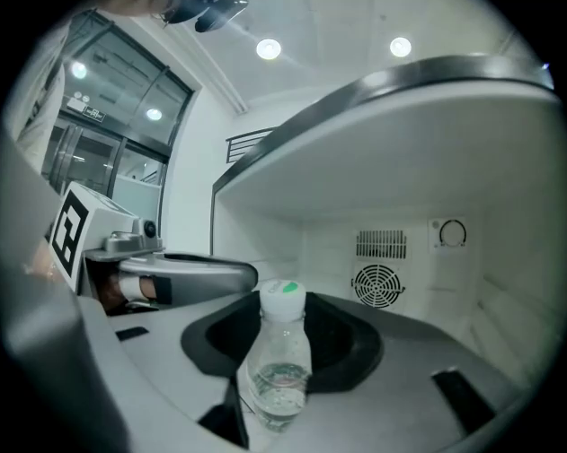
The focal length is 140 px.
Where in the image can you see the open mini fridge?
(508,264)

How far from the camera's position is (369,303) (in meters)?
0.200

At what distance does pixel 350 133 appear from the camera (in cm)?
5.9

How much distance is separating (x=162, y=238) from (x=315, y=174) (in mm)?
2823

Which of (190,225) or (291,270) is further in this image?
(190,225)

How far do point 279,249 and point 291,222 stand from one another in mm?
68

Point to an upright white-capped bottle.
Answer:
(281, 377)

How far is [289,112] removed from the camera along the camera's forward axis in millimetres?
2908

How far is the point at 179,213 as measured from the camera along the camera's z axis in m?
2.113

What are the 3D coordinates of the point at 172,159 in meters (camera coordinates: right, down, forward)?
(-2.075, -1.258, 1.964)

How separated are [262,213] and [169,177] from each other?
2791mm

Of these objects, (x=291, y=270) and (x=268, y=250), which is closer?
(x=268, y=250)

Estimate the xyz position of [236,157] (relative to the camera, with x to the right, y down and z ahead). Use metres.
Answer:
(-1.215, -1.792, 3.178)

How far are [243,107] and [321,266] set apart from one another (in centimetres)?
480.5

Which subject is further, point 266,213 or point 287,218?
point 287,218

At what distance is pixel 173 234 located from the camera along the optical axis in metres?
2.000

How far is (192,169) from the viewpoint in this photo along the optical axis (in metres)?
2.324

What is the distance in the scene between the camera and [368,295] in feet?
0.662

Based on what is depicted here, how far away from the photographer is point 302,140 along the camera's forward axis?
0.245ft
